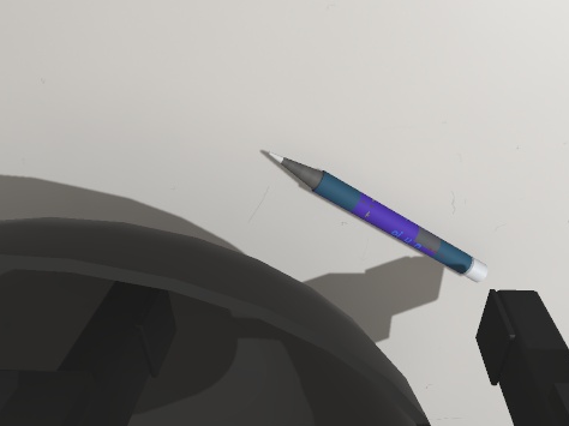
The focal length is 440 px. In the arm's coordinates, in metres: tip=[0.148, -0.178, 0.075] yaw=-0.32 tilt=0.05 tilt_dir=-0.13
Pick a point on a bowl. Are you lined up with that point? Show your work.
Bowl: at (199, 372)
Going straight down, the gripper lands at: (328, 307)
Offset right in the picture ≈ -0.049 m
Offset up in the picture ≈ -0.054 m
Picture right, in the arm's axes = (cos(yaw), sin(yaw)) = (cos(-0.32), sin(-0.32)) = (0.949, -0.315)
Picture up, in the arm's axes = (-sin(yaw), cos(yaw)) = (0.315, 0.949)
Move = offset right * picture right + offset up * picture up = -0.049 * (0.949, -0.315) + (-0.054) * (0.315, 0.949) = (-0.064, -0.036) m
Target = tip + move = (0.148, -0.178) + (-0.064, -0.036) = (0.084, -0.214) m
Distance to move = sqrt((-0.064)^2 + (-0.036)^2) = 0.073 m
Lined up (within 0.02 m)? 0.073 >= 0.02, so no
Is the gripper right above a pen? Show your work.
Pen: at (385, 219)
Going straight down, the gripper lands at: (328, 307)
Offset right in the picture ≈ 0.018 m
Offset up in the picture ≈ 0.022 m
Picture right, in the arm's axes = (cos(yaw), sin(yaw)) = (cos(-0.32), sin(-0.32)) = (0.949, -0.315)
Picture up, in the arm's axes = (-sin(yaw), cos(yaw)) = (0.315, 0.949)
Move = offset right * picture right + offset up * picture up = 0.018 * (0.949, -0.315) + 0.022 * (0.315, 0.949) = (0.024, 0.015) m
Target = tip + move = (0.148, -0.178) + (0.024, 0.015) = (0.172, -0.163) m
Distance to move = sqrt(0.024^2 + 0.015^2) = 0.028 m
Lined up (within 0.02 m)? 0.028 >= 0.02, so no
